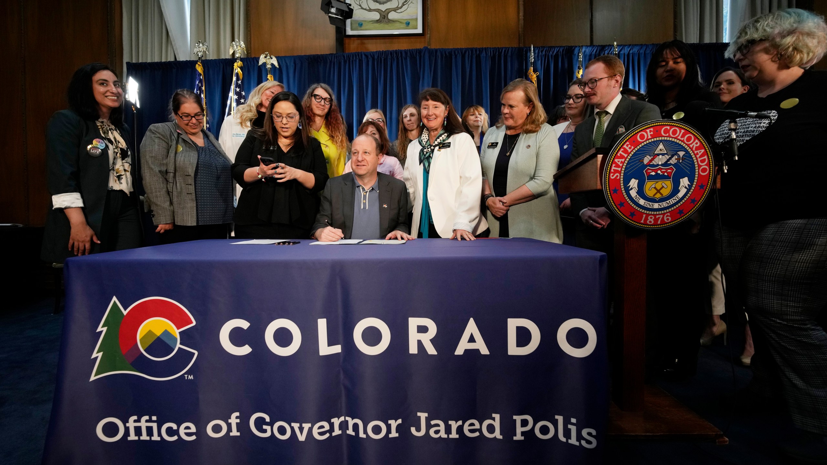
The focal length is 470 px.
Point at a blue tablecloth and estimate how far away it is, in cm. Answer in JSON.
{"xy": [333, 354], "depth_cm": 154.5}
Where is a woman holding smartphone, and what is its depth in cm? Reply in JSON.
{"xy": [279, 174], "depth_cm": 237.3}
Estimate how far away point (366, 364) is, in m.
1.542
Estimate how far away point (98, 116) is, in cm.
251.1
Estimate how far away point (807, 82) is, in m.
1.789
